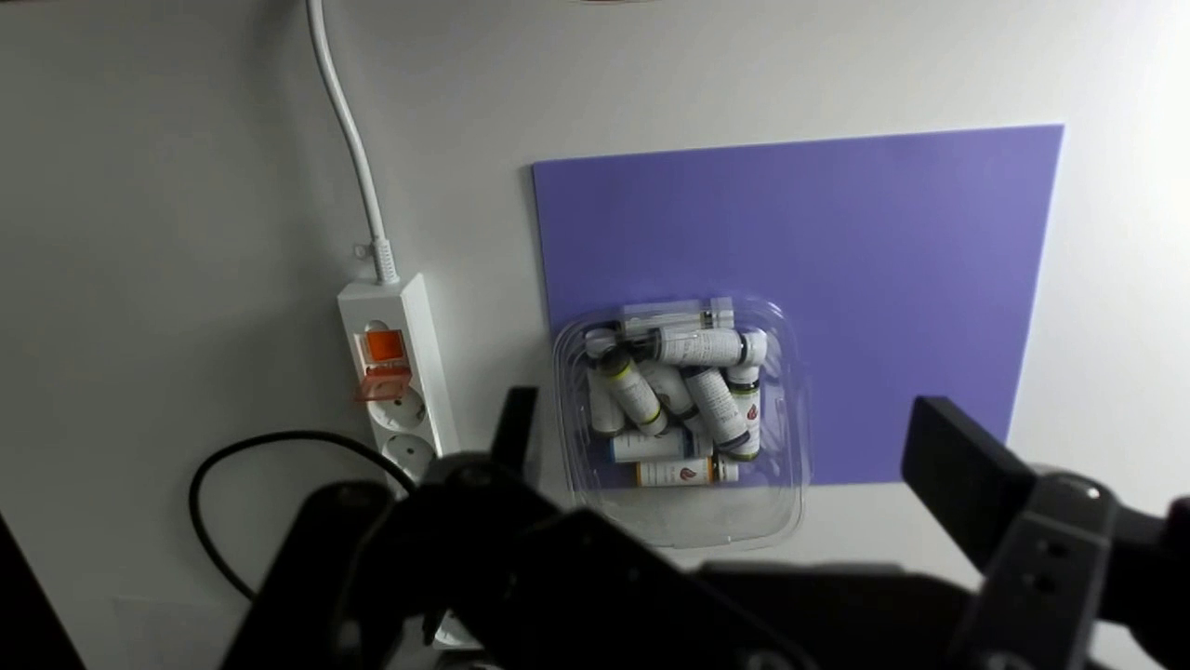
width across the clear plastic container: 18.2 centimeters
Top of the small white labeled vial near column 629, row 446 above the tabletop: 2.9 centimeters
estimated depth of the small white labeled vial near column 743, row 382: 46.8 centimeters
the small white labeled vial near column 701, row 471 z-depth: 50.0 centimeters
